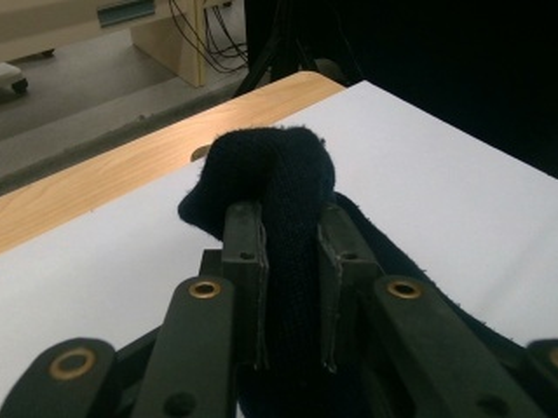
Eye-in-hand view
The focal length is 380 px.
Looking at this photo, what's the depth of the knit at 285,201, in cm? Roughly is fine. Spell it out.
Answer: Ten centimetres.
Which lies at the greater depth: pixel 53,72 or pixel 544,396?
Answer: Pixel 53,72.
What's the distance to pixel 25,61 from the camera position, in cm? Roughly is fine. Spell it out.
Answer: One hundred seventy centimetres.
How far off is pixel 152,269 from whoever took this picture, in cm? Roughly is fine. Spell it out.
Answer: Thirty centimetres.
